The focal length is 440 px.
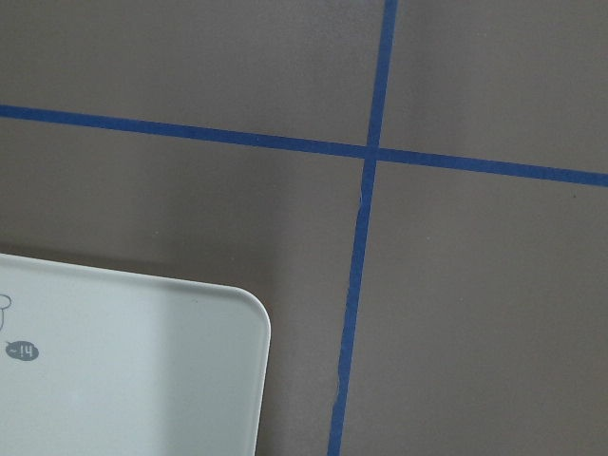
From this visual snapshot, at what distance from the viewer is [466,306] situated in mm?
353

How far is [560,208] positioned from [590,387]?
0.15 meters

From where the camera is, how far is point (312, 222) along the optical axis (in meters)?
0.36

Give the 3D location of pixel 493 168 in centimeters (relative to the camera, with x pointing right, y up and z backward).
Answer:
(15.2, 4.6, -35.1)

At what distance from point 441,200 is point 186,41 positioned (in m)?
0.24

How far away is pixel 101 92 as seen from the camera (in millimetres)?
360

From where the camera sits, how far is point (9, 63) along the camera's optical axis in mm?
361

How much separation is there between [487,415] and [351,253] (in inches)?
6.78

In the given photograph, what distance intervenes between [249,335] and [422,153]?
0.666ft

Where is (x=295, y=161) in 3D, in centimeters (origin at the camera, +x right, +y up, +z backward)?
(-0.7, 5.3, -35.6)

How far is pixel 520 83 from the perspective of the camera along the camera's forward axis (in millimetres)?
349

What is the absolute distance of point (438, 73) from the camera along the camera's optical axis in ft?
1.15

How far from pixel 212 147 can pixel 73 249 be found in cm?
14.3

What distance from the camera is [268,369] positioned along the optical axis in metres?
0.36

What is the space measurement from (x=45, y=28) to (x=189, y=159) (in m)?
0.16

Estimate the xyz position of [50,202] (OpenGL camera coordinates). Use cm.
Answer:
(-21.0, 2.0, -36.2)

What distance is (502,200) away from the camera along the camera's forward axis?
35.1 centimetres

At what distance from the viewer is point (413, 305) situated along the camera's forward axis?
1.164 feet
